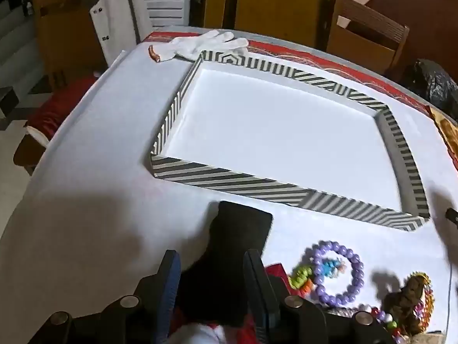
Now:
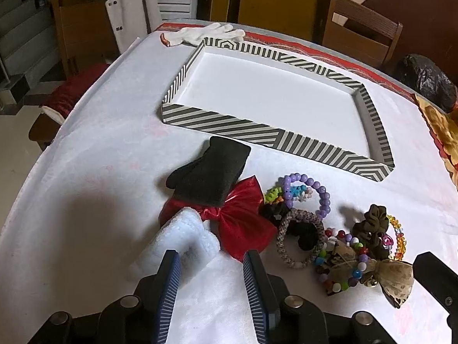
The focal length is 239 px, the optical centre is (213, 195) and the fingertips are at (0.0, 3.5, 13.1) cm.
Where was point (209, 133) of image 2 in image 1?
[218, 192]
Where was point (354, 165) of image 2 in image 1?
[389, 220]
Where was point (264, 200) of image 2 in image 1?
[290, 285]
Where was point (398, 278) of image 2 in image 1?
out of view
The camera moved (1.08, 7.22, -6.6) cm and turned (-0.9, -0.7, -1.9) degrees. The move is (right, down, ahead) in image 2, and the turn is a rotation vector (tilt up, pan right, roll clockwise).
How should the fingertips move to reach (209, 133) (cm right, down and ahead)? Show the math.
Same point in image 1: (218, 192)
Lens distortion: small
Without the rotation = (218, 192) rotated by (0.9, 0.7, 1.9) degrees = (221, 188)
Disparity in y = 188 - 133 = 55 px
Pixels from centre = 188 - 195 = -7 px
Depth = (focal length × move down - pixels from centre × move ahead) / disparity = (239 × 7.22 - (-7) × (-6.6)) / 55 = (1725.58 - 46.2) / 55 = 1679.38 / 55 = 30.5 cm
Right of the camera ≈ -0.4 cm
Down from the camera ≈ -8.1 cm
Offset = (right, down, depth) - fingertips = (-0.4, -8.1, 30.5) - (0.0, 3.5, 13.1) = (-0.4, -11.6, 17.4) cm
Between the fingers? no
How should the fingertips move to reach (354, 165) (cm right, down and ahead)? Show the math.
Same point in image 1: (389, 220)
Lens distortion: too large to triangulate
Estimated depth ≈ 28.0 cm
Right of the camera ≈ 19.1 cm
Down from the camera ≈ -4.0 cm
Offset = (right, down, depth) - fingertips = (19.1, -4.0, 28.0) - (0.0, 3.5, 13.1) = (19.1, -7.5, 14.9) cm
Between the fingers? no
